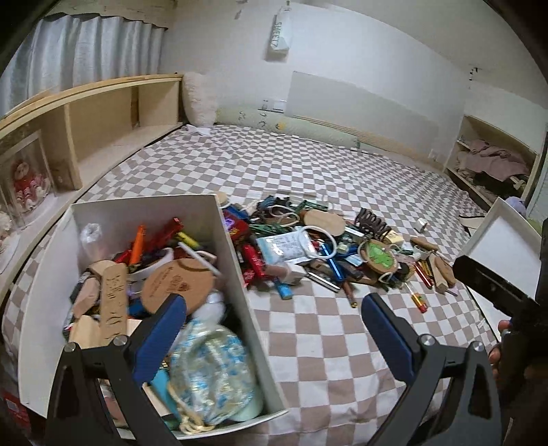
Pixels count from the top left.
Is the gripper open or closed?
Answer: It is open.
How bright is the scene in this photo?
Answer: The scene is brightly lit, with pale walls and good visibility.
How far is the white box located at [236, 274] from me, looking through this camera?
Answer: 0.218 metres
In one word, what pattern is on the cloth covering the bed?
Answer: Checkered
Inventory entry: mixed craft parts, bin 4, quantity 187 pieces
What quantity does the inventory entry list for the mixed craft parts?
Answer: The entry lists 187 pieces.
